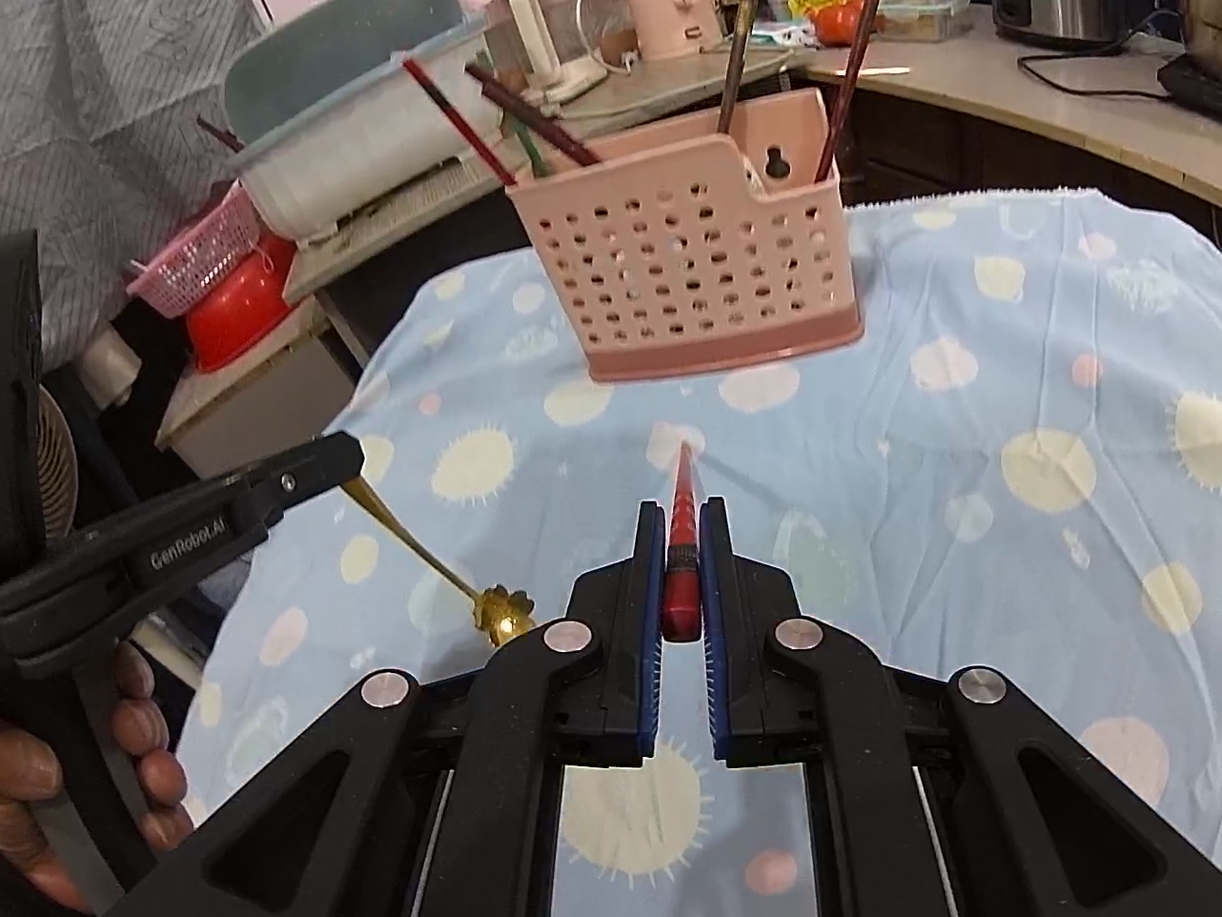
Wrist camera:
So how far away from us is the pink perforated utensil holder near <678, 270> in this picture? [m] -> 0.339 m
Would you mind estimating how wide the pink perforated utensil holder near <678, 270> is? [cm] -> 18.1 cm
